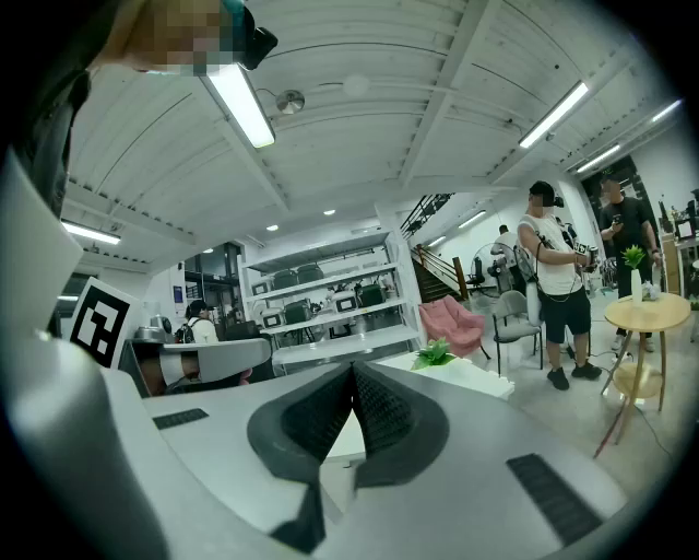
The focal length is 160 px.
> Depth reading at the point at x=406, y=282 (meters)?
Somewhere near 2.17 metres.
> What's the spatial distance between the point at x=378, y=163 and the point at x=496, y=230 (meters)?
That's roughly 4.06 metres.
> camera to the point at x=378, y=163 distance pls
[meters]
About 2.12 metres.
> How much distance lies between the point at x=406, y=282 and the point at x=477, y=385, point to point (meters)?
About 1.76 metres apart.
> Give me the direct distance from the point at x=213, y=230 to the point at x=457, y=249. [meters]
Just about 6.88 metres.
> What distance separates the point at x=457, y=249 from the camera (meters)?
Close to 5.22 metres.
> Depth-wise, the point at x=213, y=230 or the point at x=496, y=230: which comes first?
The point at x=213, y=230 is closer.
